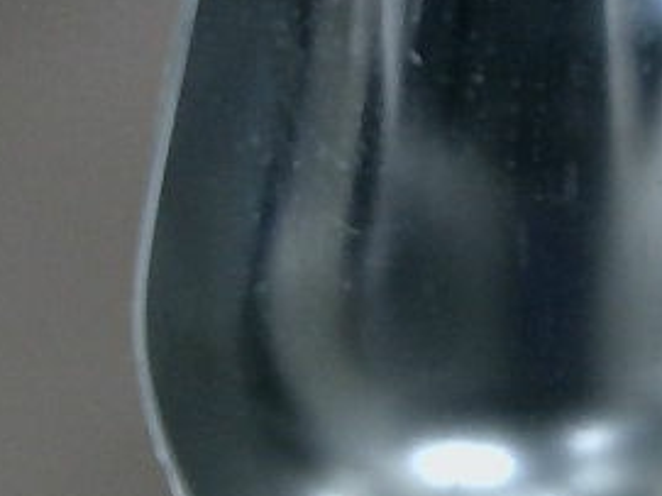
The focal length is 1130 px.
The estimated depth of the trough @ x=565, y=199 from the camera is 5.2 inches.
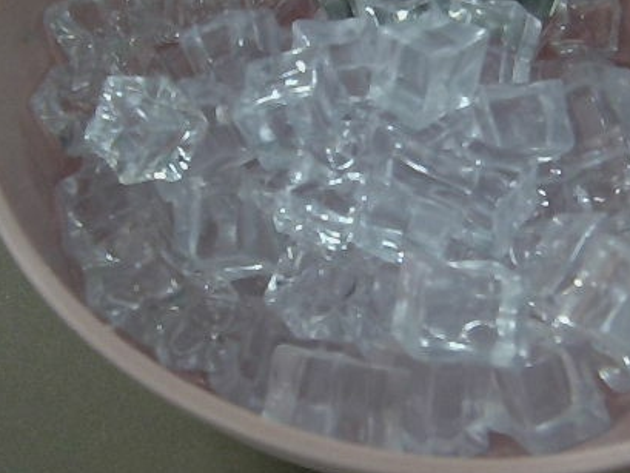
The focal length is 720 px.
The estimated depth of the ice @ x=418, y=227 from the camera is 6.9 inches.
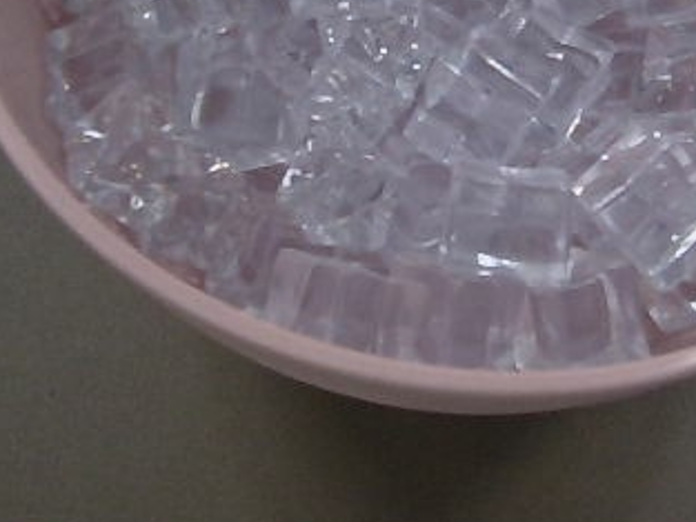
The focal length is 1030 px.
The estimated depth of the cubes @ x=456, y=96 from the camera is 8.6 inches.
